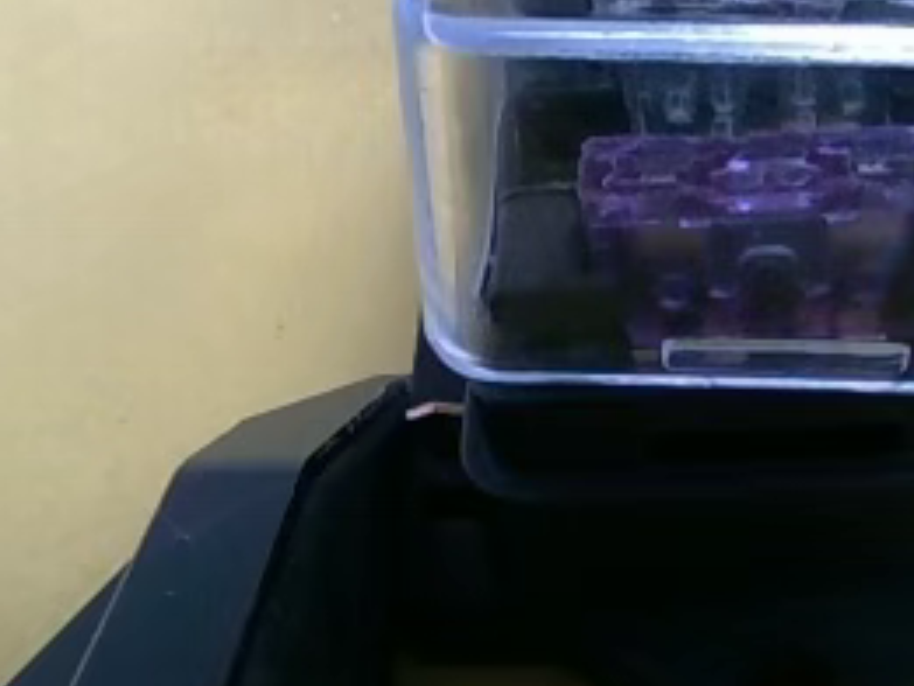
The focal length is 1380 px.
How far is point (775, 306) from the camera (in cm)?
7.5
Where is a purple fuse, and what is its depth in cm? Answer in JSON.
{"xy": [772, 232], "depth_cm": 7.4}
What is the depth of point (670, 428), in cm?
7.9
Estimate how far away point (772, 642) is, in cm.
8.2
